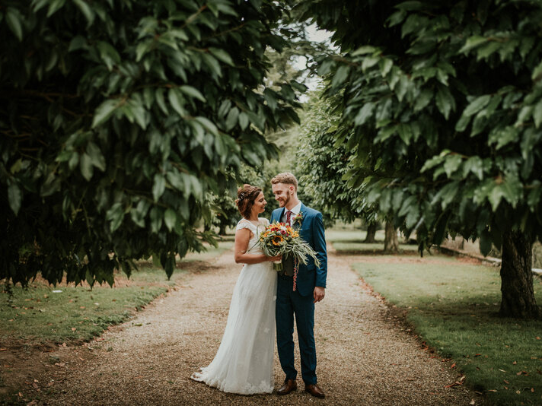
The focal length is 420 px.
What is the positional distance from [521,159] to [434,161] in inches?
18.1

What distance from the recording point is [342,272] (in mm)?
16375

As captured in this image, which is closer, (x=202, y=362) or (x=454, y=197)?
(x=454, y=197)

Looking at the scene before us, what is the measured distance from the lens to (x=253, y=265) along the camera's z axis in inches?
213

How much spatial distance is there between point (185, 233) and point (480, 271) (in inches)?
599

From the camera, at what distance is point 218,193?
2809 millimetres

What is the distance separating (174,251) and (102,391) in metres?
3.06

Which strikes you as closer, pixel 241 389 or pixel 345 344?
pixel 241 389

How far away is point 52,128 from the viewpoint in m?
2.77

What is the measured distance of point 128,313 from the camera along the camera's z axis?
8945 millimetres

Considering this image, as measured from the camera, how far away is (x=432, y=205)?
2542 millimetres

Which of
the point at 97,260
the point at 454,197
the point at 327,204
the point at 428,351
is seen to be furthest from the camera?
the point at 327,204

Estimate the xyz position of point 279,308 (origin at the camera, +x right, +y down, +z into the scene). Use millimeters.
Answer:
(106, 1285, 5169)

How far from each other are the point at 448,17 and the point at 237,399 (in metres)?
4.40

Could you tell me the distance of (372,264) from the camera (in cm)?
1820

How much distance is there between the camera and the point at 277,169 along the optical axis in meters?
38.2

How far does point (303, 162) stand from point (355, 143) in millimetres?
14029

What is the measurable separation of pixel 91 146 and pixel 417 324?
749 centimetres

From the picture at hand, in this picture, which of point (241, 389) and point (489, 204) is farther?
point (241, 389)

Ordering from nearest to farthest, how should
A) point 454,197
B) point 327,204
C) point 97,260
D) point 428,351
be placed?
point 454,197 < point 97,260 < point 428,351 < point 327,204

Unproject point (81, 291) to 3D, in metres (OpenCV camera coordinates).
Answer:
(-4.80, 2.25, 10.72)

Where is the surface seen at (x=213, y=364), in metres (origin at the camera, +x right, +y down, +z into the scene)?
(-0.74, 2.08, 5.43)

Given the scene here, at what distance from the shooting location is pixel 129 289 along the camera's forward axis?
11.4 meters
